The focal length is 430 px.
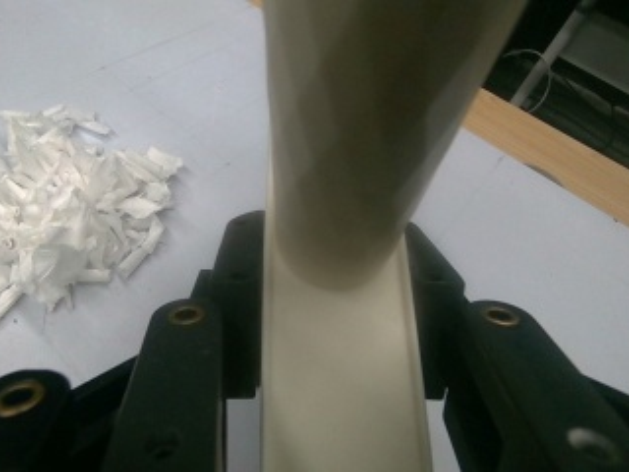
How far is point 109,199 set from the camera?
7.64 inches

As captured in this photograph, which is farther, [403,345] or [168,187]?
[168,187]

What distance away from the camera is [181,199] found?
228 millimetres

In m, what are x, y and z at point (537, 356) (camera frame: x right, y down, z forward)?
(0.033, 0.018, 0.066)

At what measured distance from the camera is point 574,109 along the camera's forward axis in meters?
1.483

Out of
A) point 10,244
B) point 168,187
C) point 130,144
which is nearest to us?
point 10,244

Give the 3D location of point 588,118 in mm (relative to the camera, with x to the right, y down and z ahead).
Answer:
(909, -390, 1483)

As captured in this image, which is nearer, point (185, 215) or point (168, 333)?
point (168, 333)

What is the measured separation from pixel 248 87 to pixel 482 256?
0.618 feet

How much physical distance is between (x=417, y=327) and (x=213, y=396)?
0.138 ft

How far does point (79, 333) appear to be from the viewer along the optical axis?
176mm

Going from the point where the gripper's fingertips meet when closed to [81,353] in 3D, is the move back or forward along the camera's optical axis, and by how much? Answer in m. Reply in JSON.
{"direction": "forward", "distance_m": 0.059}

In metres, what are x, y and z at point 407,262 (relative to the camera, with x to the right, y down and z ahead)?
(0.019, 0.006, 0.090)

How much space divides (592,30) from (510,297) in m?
1.372

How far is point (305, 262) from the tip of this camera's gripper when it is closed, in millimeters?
29

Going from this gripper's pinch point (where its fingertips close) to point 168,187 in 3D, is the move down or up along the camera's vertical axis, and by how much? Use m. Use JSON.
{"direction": "up", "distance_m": 0.033}

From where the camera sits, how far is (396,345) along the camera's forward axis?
7.7 centimetres

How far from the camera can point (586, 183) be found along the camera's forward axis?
340mm

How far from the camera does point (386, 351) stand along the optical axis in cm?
7.7

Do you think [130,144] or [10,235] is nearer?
[10,235]

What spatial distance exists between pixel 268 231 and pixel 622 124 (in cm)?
177.1

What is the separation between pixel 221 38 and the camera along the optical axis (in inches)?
12.79

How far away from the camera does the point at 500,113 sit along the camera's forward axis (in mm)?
373

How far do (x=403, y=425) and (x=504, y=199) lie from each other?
0.799ft

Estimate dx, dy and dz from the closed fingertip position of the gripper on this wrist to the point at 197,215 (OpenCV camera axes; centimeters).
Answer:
(-6.3, -2.0, 11.1)

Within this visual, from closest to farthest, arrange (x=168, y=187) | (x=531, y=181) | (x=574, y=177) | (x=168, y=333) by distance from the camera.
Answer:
(x=168, y=333)
(x=168, y=187)
(x=531, y=181)
(x=574, y=177)

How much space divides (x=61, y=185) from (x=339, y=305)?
0.168 metres
